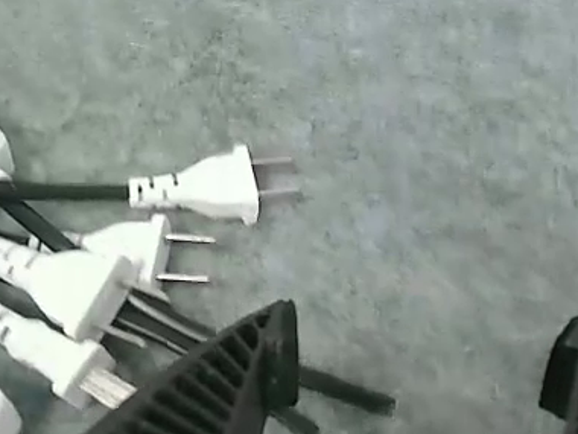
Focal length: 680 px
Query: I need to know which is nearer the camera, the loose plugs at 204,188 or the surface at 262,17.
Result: The loose plugs at 204,188
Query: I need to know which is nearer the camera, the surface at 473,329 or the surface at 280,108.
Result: The surface at 473,329
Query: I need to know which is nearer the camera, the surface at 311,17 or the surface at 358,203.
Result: The surface at 358,203
